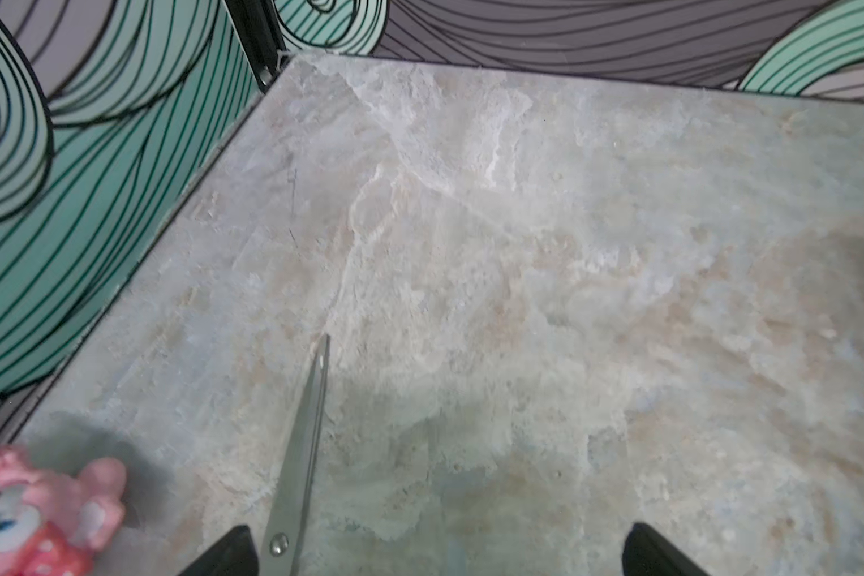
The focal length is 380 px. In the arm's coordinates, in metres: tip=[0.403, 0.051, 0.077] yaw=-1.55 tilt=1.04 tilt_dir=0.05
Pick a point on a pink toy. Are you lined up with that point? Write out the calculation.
Pink toy: at (7, 532)
Spot straight below the gripper: (443, 560)
Offset right in the picture ≈ -0.144 m
Offset up in the picture ≈ 0.007 m
Picture right, in the arm's axes = (cos(yaw), sin(yaw)) = (cos(-1.55), sin(-1.55)) = (0.021, -1.000)
Picture up, in the arm's axes = (-sin(yaw), cos(yaw)) = (1.000, 0.021)
Move = offset right * picture right + offset up * picture up = -0.144 * (0.021, -1.000) + 0.007 * (1.000, 0.021) = (0.004, 0.144) m
New position = tip + move = (0.403, 0.051) + (0.004, 0.144) = (0.407, 0.195) m
Length of the move = sqrt(0.004^2 + 0.144^2) = 0.144 m
Lined up (within 0.02 m)? 0.144 >= 0.02, so no
